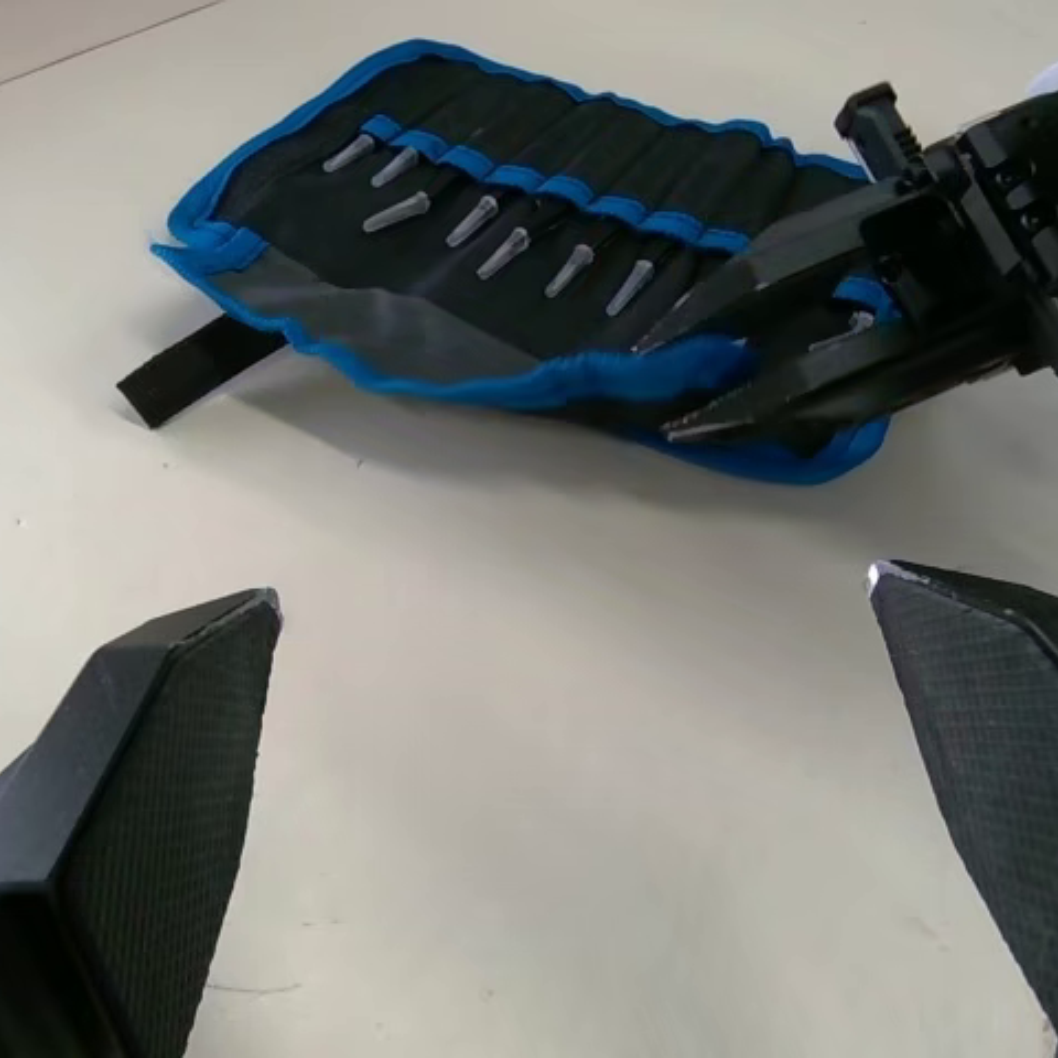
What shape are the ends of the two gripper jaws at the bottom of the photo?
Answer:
They taper to a blunt point, like wedges.
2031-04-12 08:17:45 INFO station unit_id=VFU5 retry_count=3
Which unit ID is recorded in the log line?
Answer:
VFU5
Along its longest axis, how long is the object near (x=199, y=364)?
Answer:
4.1 centimetres
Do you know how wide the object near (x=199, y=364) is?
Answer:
1.7 centimetres
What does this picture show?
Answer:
A black fabric roll with blue edging lies open on a pale surface, holding a row of slim items with clear tips, while a black robotic gripper reaches over its right side and another gripper's jaws frame the foreground.
